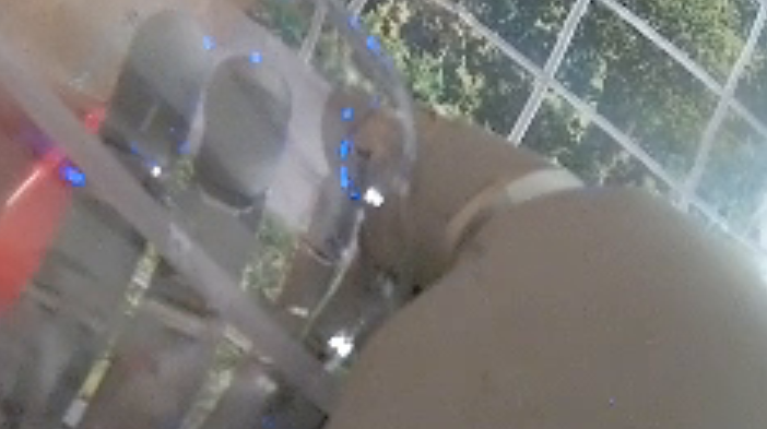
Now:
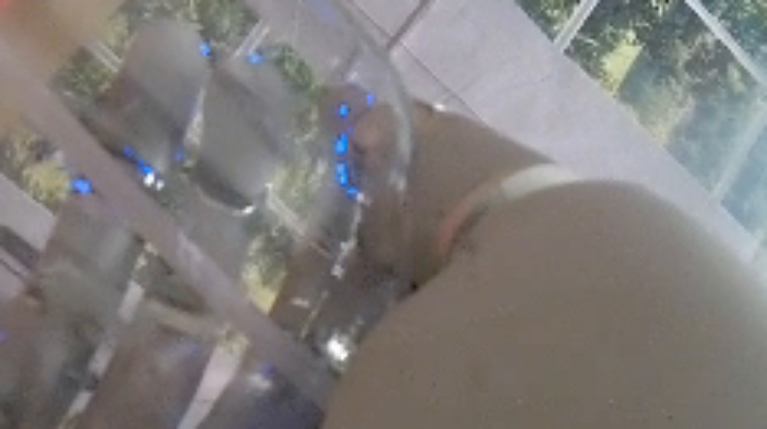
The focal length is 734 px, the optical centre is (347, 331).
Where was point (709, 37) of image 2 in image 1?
[624, 154]
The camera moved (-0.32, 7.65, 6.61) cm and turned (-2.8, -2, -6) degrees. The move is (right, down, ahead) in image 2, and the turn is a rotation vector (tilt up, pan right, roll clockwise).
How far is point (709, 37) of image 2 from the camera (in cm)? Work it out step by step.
Match in image 1: (624, 154)
Lens distortion: small, but non-square pixels can throw off triangulation
Depth ≈ 68.9 cm
